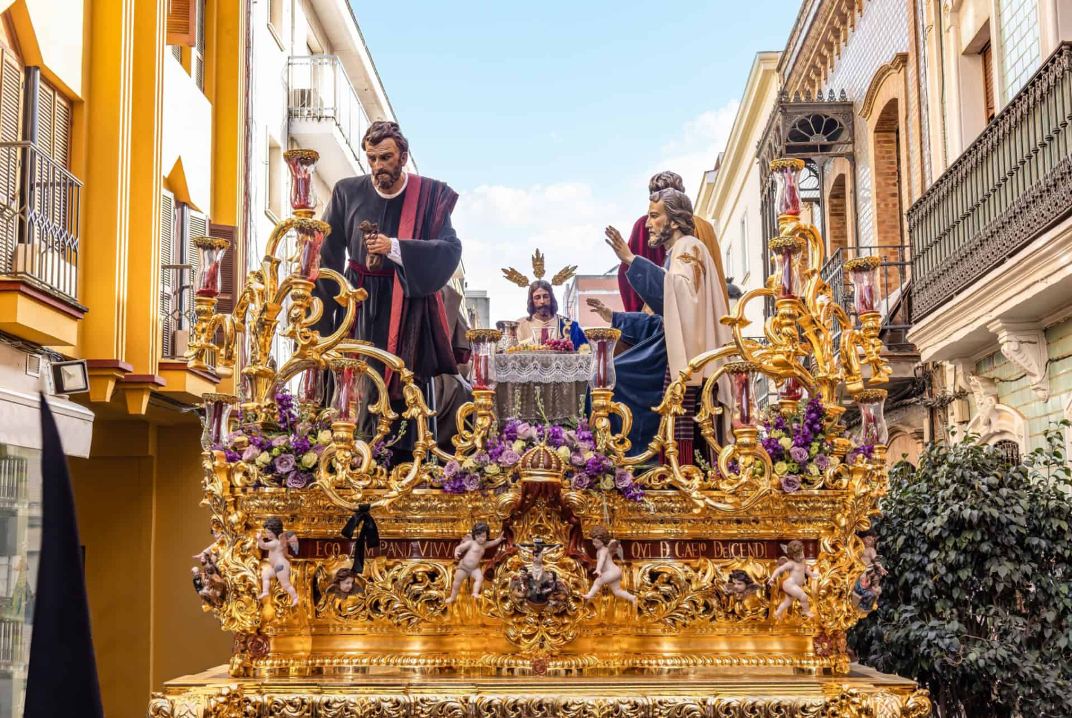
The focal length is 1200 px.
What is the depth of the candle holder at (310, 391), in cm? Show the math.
Endpoints: (312, 367), (310, 422)
Physical span: about 30.0 cm
Apparent span = sqrt((312 - 310)^2 + (422 - 367)^2) = 55 px
Depth = focal length * physical span / apparent span = 1200 * 30.0 / 55 = 654.5 cm
